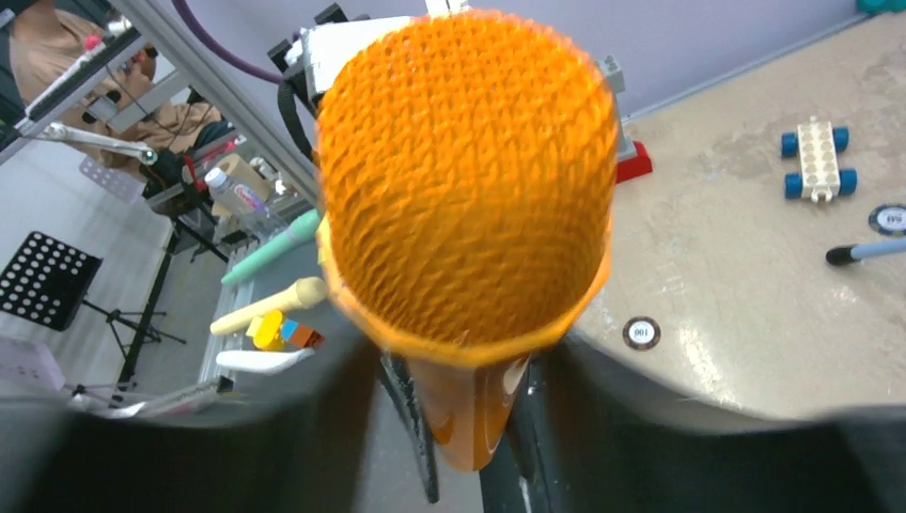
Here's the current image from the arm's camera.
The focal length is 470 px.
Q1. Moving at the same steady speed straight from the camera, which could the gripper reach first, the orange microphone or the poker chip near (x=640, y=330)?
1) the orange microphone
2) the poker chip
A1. 1

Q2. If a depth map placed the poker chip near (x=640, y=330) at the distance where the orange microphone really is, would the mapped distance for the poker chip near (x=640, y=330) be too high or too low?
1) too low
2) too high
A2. 1

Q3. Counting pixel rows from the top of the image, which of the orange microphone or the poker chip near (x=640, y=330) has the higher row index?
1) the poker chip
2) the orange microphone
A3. 1

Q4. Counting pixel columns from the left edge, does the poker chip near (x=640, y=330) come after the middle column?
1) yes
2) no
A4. 1

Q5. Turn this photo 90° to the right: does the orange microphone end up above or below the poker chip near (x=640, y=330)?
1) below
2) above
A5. 2

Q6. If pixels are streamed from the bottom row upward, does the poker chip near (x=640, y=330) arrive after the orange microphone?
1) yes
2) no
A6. 2

